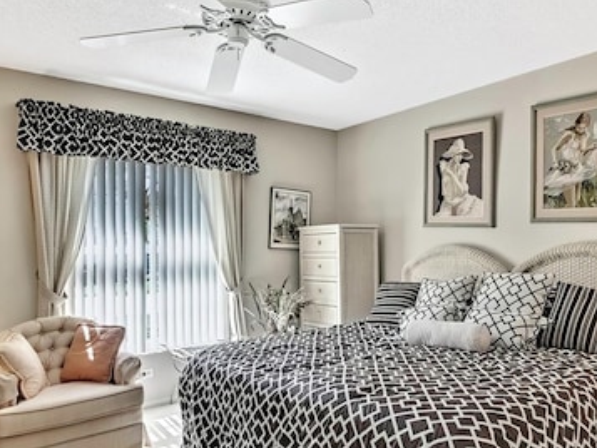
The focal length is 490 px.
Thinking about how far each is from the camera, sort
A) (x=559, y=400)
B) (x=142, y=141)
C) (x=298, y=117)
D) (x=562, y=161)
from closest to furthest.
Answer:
1. (x=559, y=400)
2. (x=562, y=161)
3. (x=142, y=141)
4. (x=298, y=117)

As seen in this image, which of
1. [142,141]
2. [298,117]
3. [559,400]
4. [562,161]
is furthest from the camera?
[298,117]

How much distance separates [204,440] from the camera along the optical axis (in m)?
2.91

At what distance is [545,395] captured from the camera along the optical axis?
1.90m

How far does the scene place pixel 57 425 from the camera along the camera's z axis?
113 inches

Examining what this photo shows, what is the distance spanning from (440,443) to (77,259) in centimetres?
323

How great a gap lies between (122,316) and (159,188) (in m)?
1.11

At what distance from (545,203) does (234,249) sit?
2.69m

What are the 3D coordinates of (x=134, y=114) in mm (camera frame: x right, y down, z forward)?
(-1297, -863, 4254)

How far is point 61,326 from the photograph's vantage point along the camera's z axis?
357cm

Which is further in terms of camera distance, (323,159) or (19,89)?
(323,159)

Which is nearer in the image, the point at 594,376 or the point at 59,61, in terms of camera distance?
the point at 594,376

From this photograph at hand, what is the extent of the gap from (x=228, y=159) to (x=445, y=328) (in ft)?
8.54

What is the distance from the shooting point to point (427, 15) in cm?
278

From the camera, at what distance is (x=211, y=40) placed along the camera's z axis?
3.24m

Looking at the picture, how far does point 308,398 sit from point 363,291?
2586mm

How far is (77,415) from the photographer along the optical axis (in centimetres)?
293

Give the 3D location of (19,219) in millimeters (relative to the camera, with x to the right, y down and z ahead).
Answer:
(-1967, -9, 3767)

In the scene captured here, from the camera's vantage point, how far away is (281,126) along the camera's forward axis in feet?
16.8

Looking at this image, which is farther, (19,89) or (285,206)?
(285,206)

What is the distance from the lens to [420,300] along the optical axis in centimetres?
348

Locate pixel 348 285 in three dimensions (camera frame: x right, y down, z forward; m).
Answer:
(0.48, 0.58, 4.56)

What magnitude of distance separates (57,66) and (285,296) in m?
2.54
